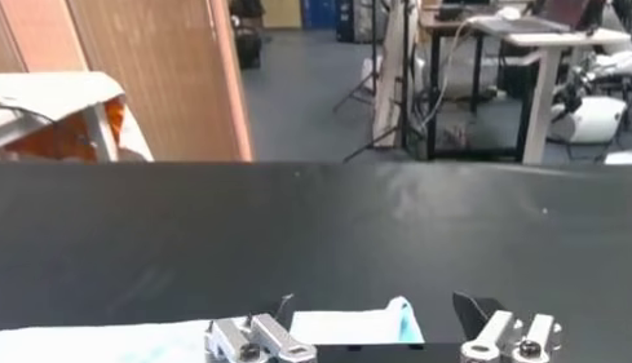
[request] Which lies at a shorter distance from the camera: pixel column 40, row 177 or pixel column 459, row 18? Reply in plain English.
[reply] Should be pixel column 40, row 177.
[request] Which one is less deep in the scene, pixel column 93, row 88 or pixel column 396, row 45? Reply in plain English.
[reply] Pixel column 93, row 88 is closer.
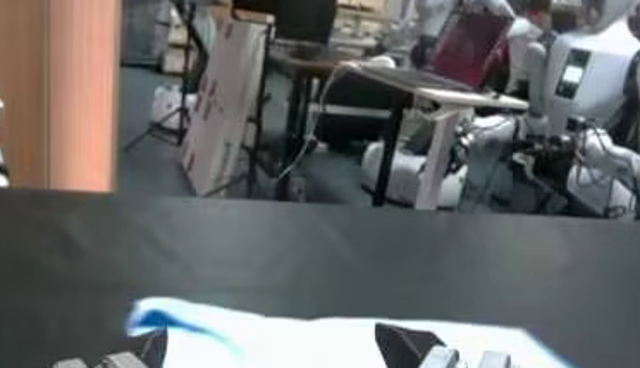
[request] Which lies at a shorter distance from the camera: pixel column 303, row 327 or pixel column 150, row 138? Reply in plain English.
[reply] Should be pixel column 303, row 327.
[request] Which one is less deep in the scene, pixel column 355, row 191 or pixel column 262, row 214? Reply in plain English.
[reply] Pixel column 262, row 214 is closer.
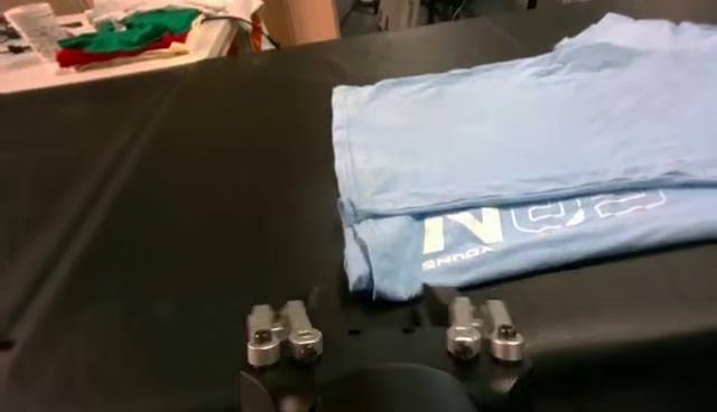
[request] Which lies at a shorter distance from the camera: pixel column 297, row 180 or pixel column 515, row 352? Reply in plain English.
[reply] Should be pixel column 515, row 352.
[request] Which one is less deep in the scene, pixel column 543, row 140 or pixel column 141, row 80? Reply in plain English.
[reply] Pixel column 543, row 140 is closer.
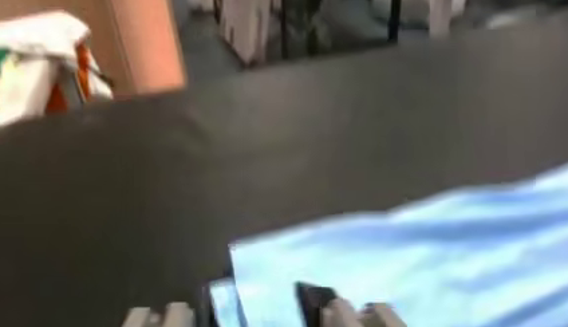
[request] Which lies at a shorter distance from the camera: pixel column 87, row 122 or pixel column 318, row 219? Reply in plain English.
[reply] Should be pixel column 318, row 219.
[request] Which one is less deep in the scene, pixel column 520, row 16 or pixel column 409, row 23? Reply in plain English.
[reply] Pixel column 520, row 16 is closer.
